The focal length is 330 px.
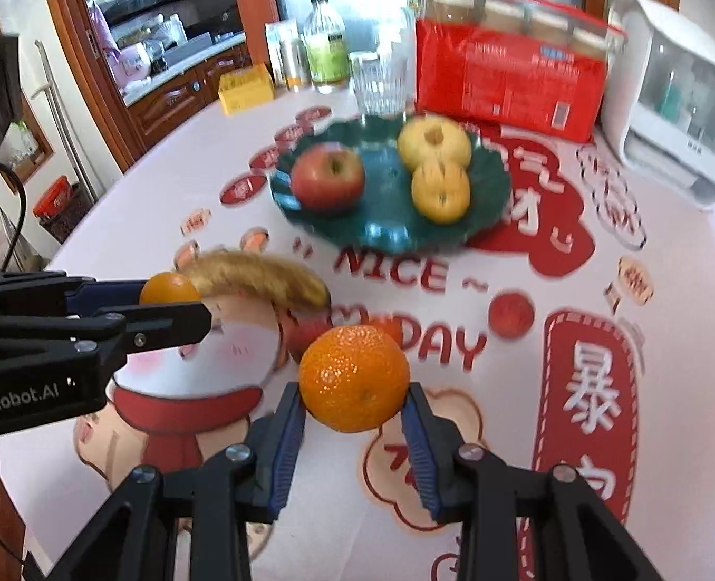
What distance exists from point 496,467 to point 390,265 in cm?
20.5

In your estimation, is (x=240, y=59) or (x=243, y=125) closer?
(x=243, y=125)

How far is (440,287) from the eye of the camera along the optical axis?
245 mm

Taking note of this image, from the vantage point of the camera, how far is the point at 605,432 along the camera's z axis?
0.534 ft

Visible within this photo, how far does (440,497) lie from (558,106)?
1.641 feet

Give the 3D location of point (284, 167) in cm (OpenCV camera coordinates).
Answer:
(-7.7, -13.3, 32.2)

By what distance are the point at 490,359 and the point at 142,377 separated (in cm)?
27.2

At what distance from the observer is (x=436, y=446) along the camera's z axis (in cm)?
7.9

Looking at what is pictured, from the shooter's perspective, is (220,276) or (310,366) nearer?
(310,366)

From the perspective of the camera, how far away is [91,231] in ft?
1.17

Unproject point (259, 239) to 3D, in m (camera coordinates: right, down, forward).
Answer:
(-0.092, -0.049, 0.292)

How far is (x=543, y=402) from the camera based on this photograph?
184 millimetres

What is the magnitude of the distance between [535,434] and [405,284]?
14.7 centimetres

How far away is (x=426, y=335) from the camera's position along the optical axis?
0.22 metres

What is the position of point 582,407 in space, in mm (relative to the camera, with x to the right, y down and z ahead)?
(160, 81, 177)

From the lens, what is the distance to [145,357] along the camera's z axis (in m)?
0.23

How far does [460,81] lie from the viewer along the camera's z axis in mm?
363

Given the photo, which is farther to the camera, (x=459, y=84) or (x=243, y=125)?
(x=243, y=125)

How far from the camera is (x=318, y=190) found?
25.6 centimetres

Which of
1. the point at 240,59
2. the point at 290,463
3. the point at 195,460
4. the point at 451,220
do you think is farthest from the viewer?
the point at 240,59

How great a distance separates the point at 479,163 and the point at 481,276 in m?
0.14

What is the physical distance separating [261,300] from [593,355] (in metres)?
0.27

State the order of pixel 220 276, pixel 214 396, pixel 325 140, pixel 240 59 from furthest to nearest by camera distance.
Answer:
pixel 240 59 > pixel 325 140 > pixel 220 276 > pixel 214 396
